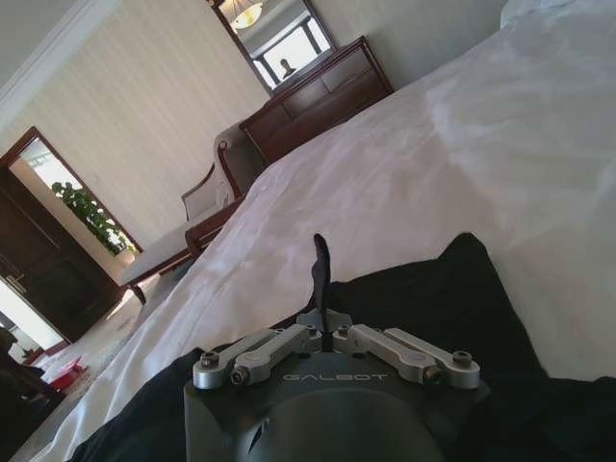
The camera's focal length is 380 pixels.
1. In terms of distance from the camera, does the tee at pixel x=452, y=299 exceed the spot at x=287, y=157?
Nope.
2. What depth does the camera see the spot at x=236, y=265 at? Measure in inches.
Roughly 26.6 inches.
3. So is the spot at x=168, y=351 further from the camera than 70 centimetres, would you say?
Nope.
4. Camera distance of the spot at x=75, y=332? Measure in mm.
Roughly 4365 millimetres.
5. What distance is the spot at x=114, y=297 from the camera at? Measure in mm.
Roughly 4888 millimetres.
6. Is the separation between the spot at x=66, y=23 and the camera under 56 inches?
Nope.
